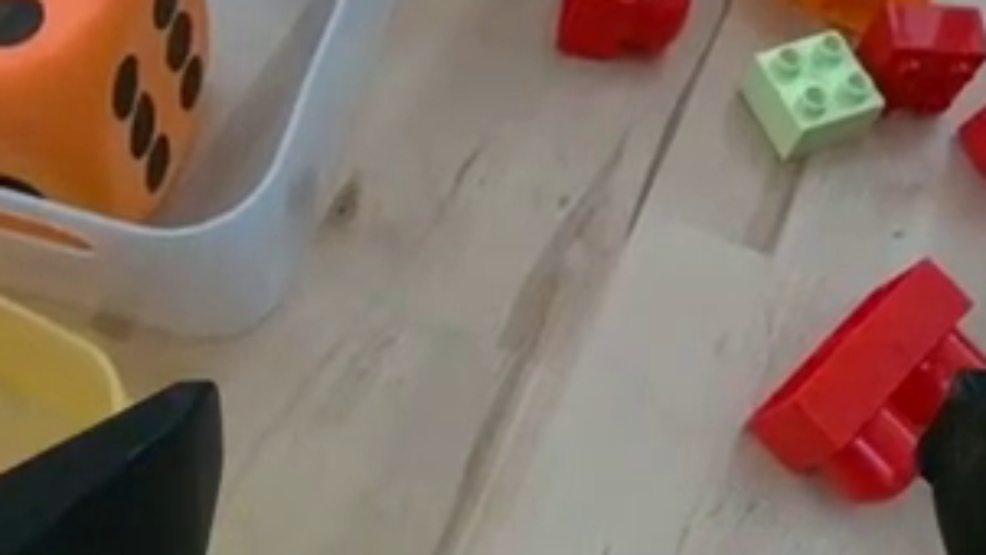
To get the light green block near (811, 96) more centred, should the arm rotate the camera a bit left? no
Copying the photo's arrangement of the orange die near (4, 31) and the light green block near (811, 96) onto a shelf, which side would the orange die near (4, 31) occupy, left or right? left
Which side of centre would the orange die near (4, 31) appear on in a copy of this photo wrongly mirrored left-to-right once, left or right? right
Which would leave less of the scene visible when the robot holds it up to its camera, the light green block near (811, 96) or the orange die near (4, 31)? the orange die
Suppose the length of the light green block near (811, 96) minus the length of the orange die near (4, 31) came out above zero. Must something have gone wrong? yes
